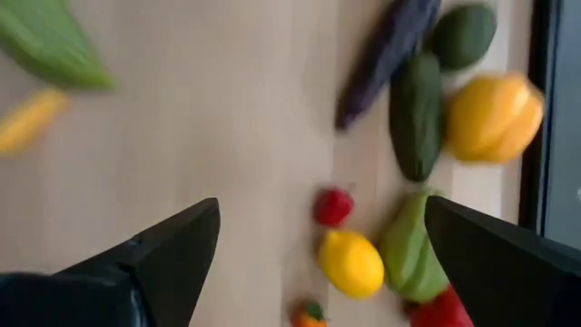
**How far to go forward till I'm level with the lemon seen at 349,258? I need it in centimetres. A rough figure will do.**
11 cm

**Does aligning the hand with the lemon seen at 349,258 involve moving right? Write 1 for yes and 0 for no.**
1

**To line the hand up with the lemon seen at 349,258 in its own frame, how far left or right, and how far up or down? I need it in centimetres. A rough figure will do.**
right 4 cm; down 11 cm

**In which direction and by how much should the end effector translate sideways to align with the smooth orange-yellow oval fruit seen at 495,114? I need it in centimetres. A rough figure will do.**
right 17 cm

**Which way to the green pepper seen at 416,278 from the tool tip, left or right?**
right

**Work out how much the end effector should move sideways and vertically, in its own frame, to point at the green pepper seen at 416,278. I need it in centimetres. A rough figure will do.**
right 10 cm; down 13 cm

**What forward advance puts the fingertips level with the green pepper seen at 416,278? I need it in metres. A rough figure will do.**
0.11 m

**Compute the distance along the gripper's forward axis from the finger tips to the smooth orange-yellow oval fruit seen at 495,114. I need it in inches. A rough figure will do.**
6 in

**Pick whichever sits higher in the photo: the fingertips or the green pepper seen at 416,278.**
the fingertips

